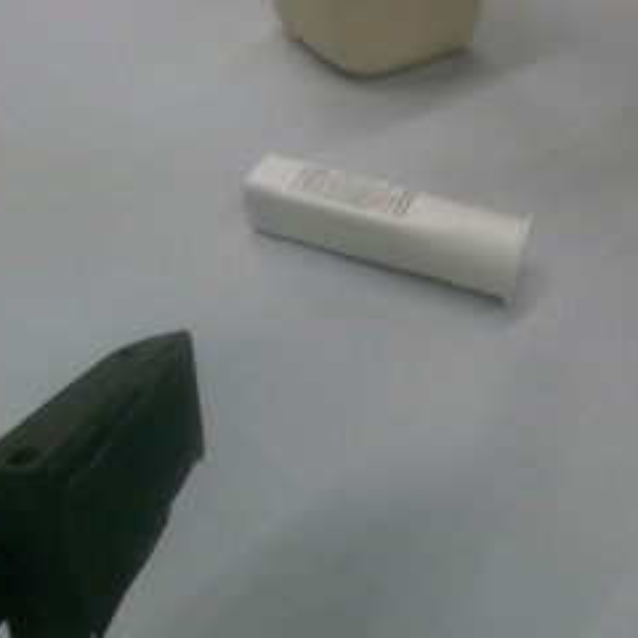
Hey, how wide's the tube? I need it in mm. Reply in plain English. A grasp on the tube requires a jaw opening of about 24 mm.
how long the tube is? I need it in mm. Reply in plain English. The object referred to as the tube is roughly 89 mm long.
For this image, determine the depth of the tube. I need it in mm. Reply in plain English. Along the camera's viewing axis, the tube is 171 mm out.
